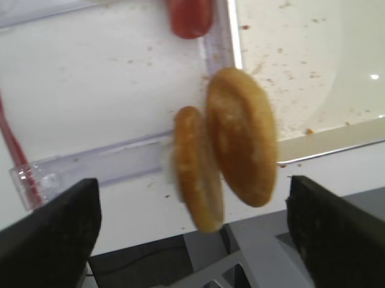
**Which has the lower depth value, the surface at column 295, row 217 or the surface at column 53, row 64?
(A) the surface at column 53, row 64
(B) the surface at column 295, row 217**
(B)

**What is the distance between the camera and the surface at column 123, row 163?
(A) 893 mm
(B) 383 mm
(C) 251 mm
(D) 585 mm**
(C)

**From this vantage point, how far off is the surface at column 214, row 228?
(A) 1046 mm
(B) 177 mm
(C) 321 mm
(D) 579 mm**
(B)

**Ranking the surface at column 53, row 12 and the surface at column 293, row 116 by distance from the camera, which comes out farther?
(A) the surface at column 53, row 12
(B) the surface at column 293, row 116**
(B)

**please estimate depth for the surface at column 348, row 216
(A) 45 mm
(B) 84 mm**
(B)

